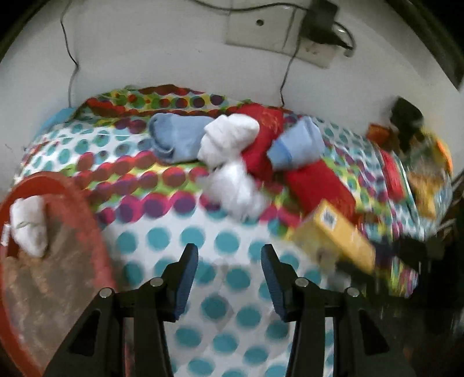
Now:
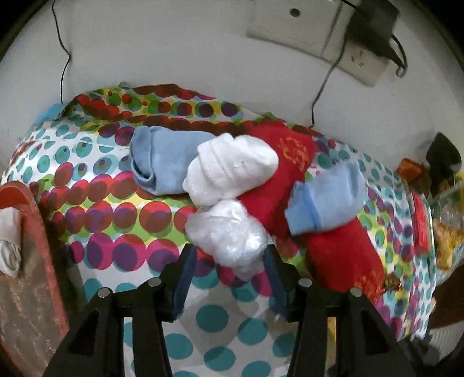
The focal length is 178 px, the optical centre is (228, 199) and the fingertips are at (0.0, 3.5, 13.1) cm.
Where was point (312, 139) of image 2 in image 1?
[283, 115]
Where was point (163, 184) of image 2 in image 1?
[179, 154]
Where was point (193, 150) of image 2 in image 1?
[201, 129]
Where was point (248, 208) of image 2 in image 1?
[244, 161]
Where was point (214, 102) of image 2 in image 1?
[204, 95]
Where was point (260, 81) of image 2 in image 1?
[238, 75]
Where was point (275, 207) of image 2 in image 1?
[261, 158]
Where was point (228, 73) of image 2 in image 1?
[213, 72]
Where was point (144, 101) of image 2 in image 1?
[147, 99]
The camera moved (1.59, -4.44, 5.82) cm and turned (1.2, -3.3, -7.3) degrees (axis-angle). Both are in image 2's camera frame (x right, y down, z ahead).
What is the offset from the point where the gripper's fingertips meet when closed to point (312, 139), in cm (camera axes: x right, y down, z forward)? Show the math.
Same point in image 1: (283, 115)
Lens distortion: too large to triangulate
Depth by eye ≈ 15.2 cm
Right of the camera ≈ 8.1 cm
Down from the camera ≈ -5.8 cm
From the fingertips = (right, down, depth) - fingertips = (8.1, -5.8, 15.2) - (0.0, 3.5, 13.1) = (8.1, -9.3, 2.1) cm
Between the fingers? no
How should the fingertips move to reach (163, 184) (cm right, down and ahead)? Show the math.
Same point in image 1: (179, 154)
Lens distortion: too large to triangulate
Depth by eye ≈ 14.2 cm
Right of the camera ≈ -5.5 cm
Down from the camera ≈ -1.3 cm
From the fingertips = (right, down, depth) - fingertips = (-5.5, -1.3, 14.2) - (0.0, 3.5, 13.1) = (-5.5, -4.8, 1.1) cm
Between the fingers? no
